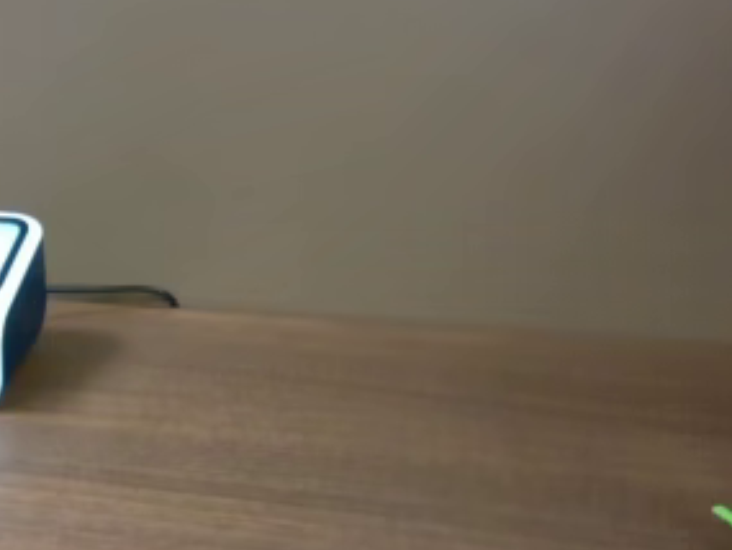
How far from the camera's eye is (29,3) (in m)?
0.541

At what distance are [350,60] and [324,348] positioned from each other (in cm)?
19.2

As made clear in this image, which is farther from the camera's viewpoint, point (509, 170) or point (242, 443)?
point (509, 170)

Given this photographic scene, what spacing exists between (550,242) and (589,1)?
0.517ft

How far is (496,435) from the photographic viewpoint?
1.616ft

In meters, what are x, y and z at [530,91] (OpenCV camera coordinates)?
(0.102, -0.118, 0.575)

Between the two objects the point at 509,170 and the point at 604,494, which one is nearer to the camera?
the point at 604,494

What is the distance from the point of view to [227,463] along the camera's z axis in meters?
0.439

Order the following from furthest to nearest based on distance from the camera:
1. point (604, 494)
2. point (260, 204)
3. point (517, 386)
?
point (260, 204) > point (517, 386) > point (604, 494)

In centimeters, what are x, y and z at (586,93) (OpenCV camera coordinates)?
(13.8, -11.5, 57.7)

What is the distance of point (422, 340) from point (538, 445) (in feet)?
0.452

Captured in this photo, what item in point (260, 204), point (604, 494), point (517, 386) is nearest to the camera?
point (604, 494)

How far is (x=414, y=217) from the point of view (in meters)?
0.604

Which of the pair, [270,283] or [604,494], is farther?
[270,283]

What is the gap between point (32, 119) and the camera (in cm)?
57.0

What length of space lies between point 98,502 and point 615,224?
0.396 metres

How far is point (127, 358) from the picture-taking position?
539 millimetres

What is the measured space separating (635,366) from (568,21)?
22.8 centimetres

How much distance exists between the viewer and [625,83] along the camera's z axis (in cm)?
57.5

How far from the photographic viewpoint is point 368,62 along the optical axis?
0.564 metres

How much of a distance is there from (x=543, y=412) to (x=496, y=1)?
25.6cm

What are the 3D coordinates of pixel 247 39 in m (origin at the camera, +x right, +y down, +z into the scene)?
(-0.079, -0.155, 0.556)

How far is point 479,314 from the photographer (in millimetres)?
634
